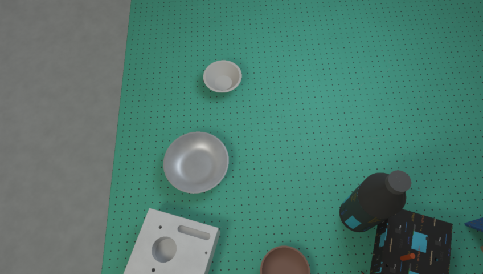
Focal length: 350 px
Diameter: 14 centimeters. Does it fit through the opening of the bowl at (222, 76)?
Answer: Nope.
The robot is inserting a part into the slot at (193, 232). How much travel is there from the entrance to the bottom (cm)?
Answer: 1 centimeter.
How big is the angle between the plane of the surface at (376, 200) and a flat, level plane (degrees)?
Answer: 64°.
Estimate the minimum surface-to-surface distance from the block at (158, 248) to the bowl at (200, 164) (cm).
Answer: 5 centimeters.
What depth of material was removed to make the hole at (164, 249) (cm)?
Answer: 3 centimeters.
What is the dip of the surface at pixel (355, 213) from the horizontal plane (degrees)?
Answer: 90°.
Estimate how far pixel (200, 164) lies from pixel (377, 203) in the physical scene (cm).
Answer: 34 centimeters.
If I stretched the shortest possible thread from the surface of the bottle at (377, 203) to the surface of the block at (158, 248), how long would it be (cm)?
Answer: 22 centimeters.
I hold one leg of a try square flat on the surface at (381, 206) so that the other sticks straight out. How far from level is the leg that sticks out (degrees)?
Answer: 26°.
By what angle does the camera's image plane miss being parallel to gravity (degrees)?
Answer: 65°.
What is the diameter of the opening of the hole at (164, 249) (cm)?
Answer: 4 centimeters.
